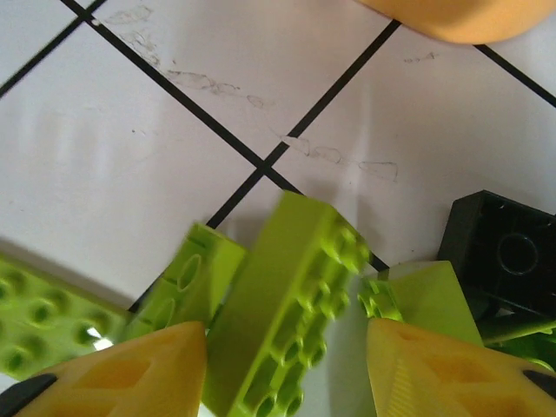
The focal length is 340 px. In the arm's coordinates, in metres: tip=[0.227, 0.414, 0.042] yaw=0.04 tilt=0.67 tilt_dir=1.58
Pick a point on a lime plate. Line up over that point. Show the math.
Lime plate: at (39, 317)
Spot straight below the gripper: (285, 338)
Gap right in the image ≈ -0.082 m
Gap up in the image ≈ 0.004 m
Image right, in the arm's axes = (cos(yaw), sin(yaw)) = (cos(0.04), sin(0.04)) = (0.999, 0.040)
Image up, in the arm's axes = (-sin(yaw), cos(yaw)) = (-0.040, 0.999)
Move = gap right × image right + gap up × image up = -0.082 × (0.999, 0.040) + 0.004 × (-0.040, 0.999) = (-0.082, 0.001) m
New position = tip + move = (0.227, 0.414) + (-0.082, 0.001) = (0.145, 0.415) m
Length of the move = √((-0.082)² + 0.001²) = 0.082 m
Lined up to begin with (within 0.02 m)? 0.082 ≥ 0.02, so no
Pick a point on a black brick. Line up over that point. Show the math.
Black brick: at (504, 252)
Spot straight below the gripper: (285, 338)
Gap right in the image ≈ 0.069 m
Gap up in the image ≈ 0.023 m
Image right, in the arm's axes = (cos(yaw), sin(yaw)) = (cos(0.04), sin(0.04)) = (0.999, 0.040)
Image up, in the arm's axes = (-sin(yaw), cos(yaw)) = (-0.040, 0.999)
Move = gap right × image right + gap up × image up = 0.069 × (0.999, 0.040) + 0.023 × (-0.040, 0.999) = (0.068, 0.026) m
New position = tip + move = (0.227, 0.414) + (0.068, 0.026) = (0.295, 0.440) m
Length of the move = √(0.068² + 0.026²) = 0.073 m
Lined up to begin with (within 0.02 m)? 0.073 ≥ 0.02, so no
